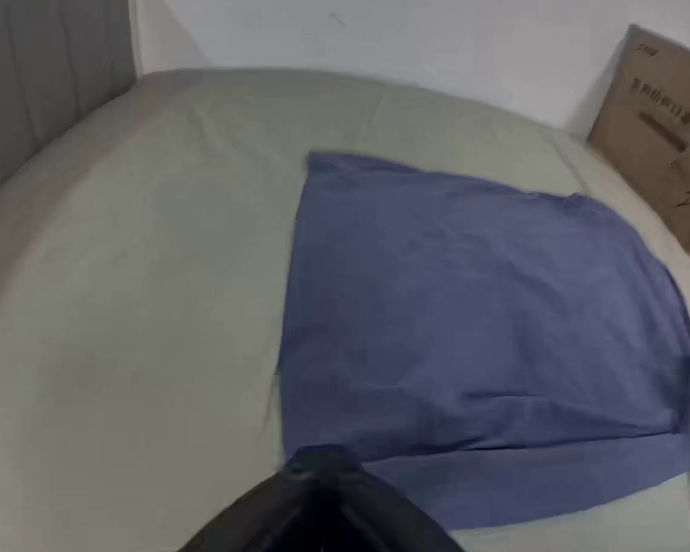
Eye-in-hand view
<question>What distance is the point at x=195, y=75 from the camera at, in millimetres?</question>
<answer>818 millimeters</answer>
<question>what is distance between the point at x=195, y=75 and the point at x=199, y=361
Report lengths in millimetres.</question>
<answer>916 millimeters</answer>
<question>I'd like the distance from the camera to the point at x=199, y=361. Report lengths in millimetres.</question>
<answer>249 millimeters</answer>
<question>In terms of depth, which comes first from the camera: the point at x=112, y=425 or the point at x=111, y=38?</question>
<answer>The point at x=112, y=425</answer>
